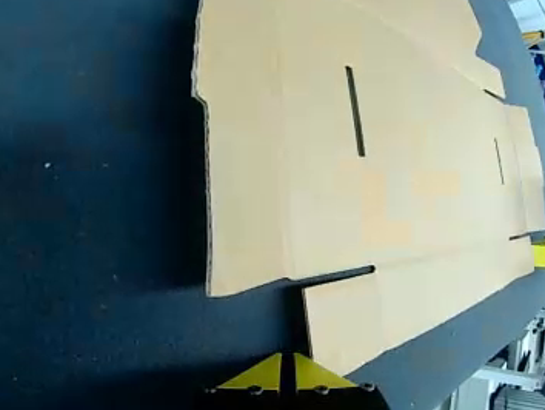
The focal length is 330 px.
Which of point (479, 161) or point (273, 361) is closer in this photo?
point (273, 361)

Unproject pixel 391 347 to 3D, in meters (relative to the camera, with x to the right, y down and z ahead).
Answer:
(0.054, 0.064, 0.131)

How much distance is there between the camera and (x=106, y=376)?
72 millimetres

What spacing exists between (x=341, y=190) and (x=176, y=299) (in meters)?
0.07

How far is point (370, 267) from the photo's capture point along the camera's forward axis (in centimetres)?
12.9

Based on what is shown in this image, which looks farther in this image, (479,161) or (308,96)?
(479,161)

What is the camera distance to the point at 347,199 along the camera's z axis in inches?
4.93

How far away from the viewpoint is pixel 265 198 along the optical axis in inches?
3.94

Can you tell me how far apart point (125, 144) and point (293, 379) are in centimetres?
8.3

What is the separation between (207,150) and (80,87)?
0.144ft

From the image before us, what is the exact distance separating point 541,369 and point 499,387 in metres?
2.80

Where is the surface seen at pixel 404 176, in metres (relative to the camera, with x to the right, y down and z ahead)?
(0.063, -0.015, 0.148)

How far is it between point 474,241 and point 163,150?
19.4 cm

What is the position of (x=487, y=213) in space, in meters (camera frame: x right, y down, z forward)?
(0.158, 0.003, 0.202)

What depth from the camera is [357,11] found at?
15.0 centimetres

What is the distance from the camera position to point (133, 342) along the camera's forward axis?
78mm

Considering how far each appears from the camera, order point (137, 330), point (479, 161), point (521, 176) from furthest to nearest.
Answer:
point (521, 176) > point (479, 161) > point (137, 330)

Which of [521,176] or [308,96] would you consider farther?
[521,176]

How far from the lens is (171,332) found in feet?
0.28

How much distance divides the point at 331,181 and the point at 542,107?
667 mm

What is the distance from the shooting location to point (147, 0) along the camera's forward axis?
92mm

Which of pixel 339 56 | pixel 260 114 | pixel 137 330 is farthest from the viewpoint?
pixel 339 56

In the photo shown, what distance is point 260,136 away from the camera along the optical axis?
102mm
